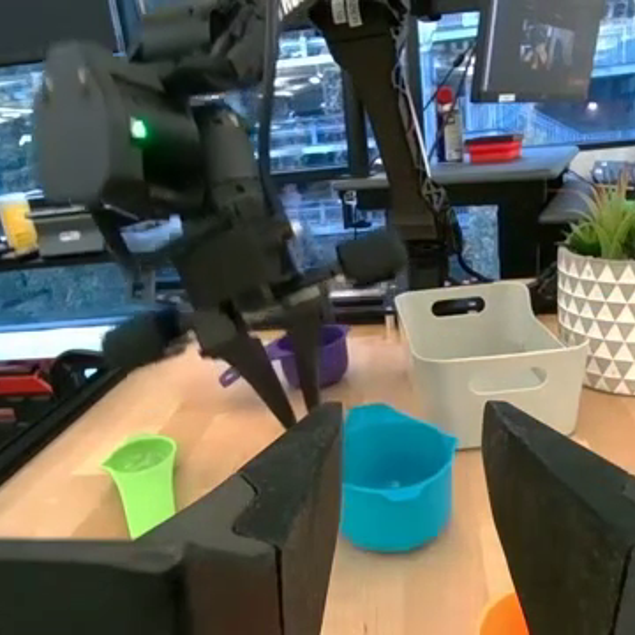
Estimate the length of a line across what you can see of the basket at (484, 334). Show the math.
Physical size ≈ 13.1 cm
Opposite edges: (414, 374), (587, 348)
Apparent size = √((587 - 414)² + (374 - 348)²) = 175 px
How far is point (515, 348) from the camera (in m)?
0.613
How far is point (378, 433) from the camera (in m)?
0.395
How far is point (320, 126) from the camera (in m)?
3.229
